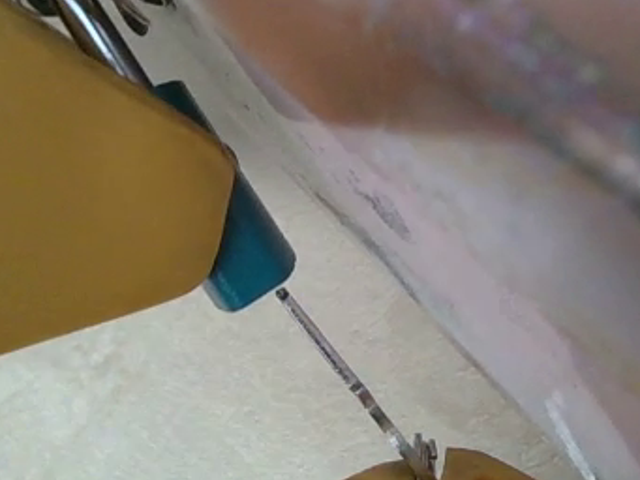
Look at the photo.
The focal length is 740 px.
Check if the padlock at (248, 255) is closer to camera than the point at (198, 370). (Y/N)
Y
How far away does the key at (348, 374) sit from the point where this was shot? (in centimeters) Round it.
16 cm
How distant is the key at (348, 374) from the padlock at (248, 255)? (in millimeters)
77 mm
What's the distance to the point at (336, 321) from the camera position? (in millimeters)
168 mm
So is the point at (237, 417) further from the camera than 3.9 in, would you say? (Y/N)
Y
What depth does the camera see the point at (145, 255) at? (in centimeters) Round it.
8 cm
